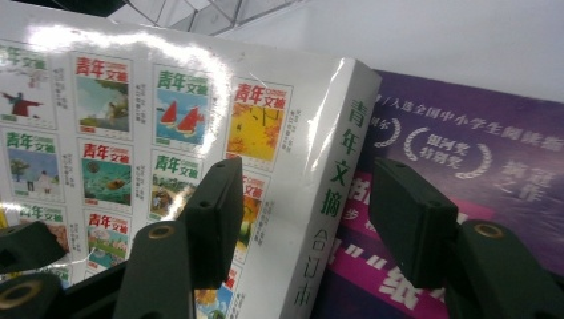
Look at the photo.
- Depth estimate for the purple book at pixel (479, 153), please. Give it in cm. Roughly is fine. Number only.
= 10
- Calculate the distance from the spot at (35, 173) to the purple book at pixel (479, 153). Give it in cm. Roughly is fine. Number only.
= 20
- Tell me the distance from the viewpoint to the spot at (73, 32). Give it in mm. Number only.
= 128
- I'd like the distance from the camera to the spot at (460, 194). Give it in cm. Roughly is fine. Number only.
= 10
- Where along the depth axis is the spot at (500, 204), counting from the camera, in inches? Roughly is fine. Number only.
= 4
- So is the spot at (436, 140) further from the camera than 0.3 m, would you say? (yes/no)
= no
